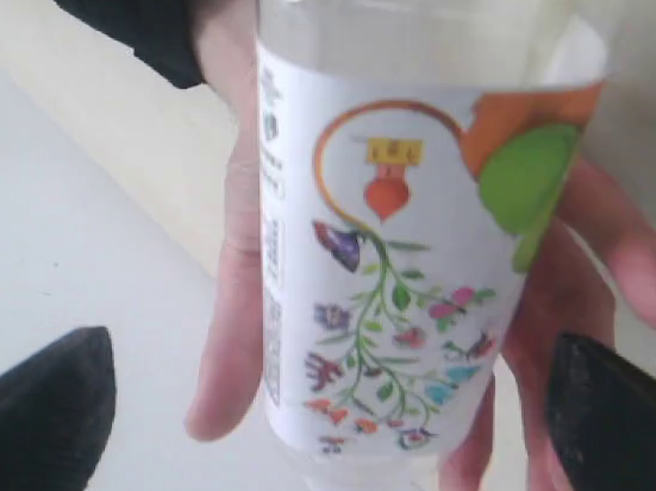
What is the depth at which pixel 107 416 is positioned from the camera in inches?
4.67

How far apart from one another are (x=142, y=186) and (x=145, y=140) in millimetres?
59

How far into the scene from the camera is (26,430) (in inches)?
3.55

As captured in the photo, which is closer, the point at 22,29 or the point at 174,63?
the point at 174,63

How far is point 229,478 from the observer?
1.271 feet

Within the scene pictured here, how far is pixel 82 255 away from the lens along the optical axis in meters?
0.435

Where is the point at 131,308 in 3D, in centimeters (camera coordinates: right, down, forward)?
(-13.8, 4.4, 41.7)

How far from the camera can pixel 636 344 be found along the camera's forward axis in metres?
0.223

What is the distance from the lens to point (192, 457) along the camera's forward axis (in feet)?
1.261

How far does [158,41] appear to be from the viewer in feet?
0.609

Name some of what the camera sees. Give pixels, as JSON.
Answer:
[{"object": "clear bottle", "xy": [406, 290]}]

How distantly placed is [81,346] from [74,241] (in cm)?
36.5

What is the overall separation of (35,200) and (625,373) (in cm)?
45.0

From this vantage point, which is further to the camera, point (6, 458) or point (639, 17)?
point (639, 17)

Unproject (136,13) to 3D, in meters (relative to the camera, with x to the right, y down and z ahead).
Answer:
(-0.060, -0.073, 0.182)

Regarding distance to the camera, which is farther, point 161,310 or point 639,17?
point 161,310

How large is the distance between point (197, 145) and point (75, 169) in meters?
0.173

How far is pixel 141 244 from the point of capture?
44.7 cm
